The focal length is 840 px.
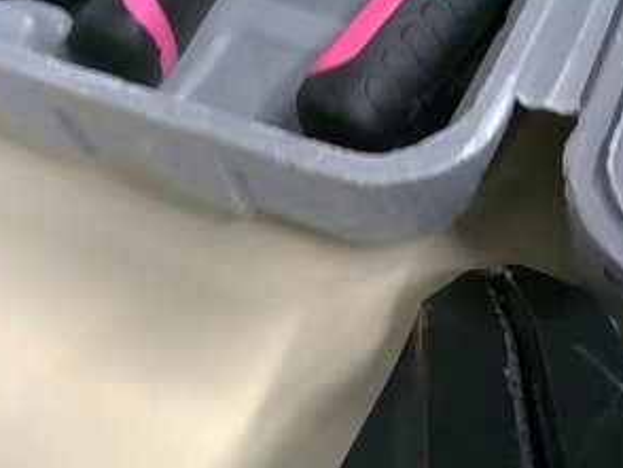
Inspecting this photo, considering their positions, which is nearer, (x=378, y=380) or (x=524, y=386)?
(x=524, y=386)

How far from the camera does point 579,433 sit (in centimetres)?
6.3

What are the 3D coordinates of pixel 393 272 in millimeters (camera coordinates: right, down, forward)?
(10, 5, 100)

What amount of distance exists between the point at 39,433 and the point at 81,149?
1.39 inches

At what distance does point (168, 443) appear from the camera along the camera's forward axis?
0.310 feet

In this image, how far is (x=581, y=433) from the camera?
0.205 ft

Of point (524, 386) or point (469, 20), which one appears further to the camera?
point (469, 20)

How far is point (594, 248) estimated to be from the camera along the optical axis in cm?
7.4

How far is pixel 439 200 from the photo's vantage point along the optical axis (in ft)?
0.287

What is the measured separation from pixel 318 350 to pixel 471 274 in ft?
0.065

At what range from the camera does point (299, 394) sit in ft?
0.311

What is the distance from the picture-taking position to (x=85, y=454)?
95 millimetres

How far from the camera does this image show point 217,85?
0.110 m

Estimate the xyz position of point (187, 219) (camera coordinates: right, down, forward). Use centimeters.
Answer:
(-1.5, -0.2, 10.8)

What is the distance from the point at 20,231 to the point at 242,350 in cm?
3.4

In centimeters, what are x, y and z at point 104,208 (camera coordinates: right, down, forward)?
(-2.6, -0.3, 11.1)

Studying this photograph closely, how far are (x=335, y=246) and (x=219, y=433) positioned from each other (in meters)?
0.026

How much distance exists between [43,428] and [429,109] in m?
0.056

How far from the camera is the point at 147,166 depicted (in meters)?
0.106

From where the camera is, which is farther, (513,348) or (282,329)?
(282,329)

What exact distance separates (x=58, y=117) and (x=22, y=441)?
38 mm
